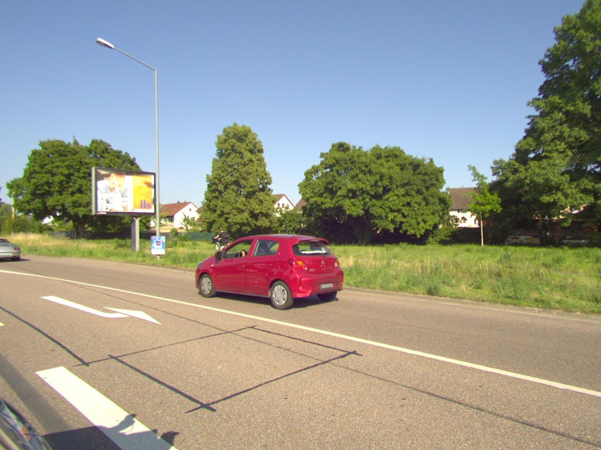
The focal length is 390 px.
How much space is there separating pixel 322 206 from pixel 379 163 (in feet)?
22.2

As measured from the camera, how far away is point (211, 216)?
4903cm

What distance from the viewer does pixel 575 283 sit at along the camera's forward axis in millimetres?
9334

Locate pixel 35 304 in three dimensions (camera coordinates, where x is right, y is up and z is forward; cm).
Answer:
(-559, -164, 867)

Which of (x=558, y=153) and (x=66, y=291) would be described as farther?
(x=558, y=153)

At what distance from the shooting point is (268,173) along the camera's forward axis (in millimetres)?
51109

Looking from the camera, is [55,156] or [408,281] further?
[55,156]

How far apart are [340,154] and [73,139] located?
4753 cm

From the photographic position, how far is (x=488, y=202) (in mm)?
32275

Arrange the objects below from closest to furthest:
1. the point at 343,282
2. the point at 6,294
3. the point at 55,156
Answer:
1. the point at 343,282
2. the point at 6,294
3. the point at 55,156

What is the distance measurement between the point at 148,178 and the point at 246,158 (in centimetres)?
2233

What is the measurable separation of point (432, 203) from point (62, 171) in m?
47.3

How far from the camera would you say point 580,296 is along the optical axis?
8.07m

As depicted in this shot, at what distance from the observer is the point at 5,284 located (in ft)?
39.8

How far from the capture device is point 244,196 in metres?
53.6

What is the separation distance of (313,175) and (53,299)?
116 feet

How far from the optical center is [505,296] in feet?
27.0

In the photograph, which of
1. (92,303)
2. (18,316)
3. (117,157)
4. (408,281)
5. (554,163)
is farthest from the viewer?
(117,157)

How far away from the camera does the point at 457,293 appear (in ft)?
28.3

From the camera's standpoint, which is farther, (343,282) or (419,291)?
(419,291)

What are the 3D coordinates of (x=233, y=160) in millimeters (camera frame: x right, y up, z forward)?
(-8055, 7714, 48242)

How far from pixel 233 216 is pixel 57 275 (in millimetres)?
32431

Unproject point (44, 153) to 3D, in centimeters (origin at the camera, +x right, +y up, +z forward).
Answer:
(-3673, 1009, 5882)
